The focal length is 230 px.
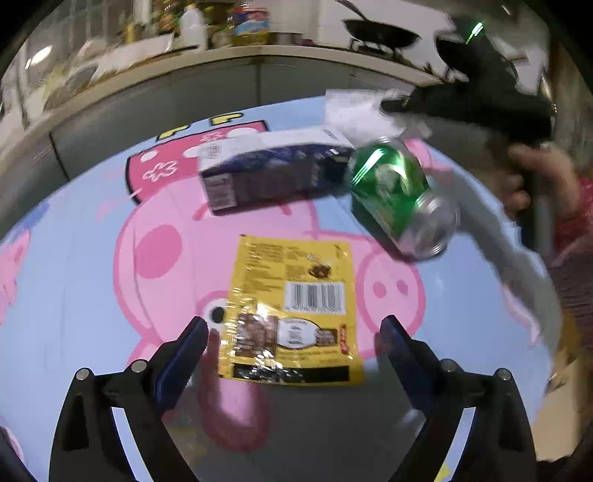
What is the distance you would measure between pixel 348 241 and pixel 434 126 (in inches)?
23.44

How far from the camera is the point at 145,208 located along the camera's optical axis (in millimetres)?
179

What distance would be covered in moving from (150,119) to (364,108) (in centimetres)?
60.5

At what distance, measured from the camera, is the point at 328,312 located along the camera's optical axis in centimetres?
13.6

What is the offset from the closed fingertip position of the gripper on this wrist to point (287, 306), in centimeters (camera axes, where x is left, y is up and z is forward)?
(0.3, 0.3, 0.5)

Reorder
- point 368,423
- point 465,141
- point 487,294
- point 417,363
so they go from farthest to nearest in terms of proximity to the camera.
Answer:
point 465,141 > point 487,294 > point 368,423 > point 417,363

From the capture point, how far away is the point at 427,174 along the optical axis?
0.818 feet

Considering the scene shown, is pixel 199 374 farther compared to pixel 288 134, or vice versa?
pixel 288 134

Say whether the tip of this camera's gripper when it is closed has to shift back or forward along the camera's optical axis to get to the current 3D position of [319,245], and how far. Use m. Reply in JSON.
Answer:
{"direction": "forward", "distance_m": 0.035}

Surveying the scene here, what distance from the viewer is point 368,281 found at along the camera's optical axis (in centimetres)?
15.3

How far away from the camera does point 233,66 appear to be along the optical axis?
1.902 ft

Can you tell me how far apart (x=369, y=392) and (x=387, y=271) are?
0.288ft

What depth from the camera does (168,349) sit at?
7.9cm

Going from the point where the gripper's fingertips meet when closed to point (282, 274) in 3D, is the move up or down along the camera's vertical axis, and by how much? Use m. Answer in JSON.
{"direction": "up", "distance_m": 0.021}

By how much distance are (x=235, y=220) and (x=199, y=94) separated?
0.678 meters

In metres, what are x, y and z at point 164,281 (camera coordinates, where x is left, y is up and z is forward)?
(0.089, -0.019, 0.140)

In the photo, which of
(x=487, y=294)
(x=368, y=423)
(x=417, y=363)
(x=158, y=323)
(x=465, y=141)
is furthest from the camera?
(x=465, y=141)

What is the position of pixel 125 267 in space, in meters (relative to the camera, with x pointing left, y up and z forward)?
(0.131, -0.011, 0.142)

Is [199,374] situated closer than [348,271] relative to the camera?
Yes

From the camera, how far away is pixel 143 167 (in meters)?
0.219

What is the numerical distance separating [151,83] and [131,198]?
0.521m

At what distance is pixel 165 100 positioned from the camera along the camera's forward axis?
18.87 inches

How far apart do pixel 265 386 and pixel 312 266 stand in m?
0.083

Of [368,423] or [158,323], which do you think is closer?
[368,423]

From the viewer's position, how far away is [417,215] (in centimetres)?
13.2

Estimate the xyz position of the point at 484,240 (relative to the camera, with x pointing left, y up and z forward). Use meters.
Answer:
(-0.222, 0.016, 0.194)

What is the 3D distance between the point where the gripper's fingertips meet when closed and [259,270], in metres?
0.038
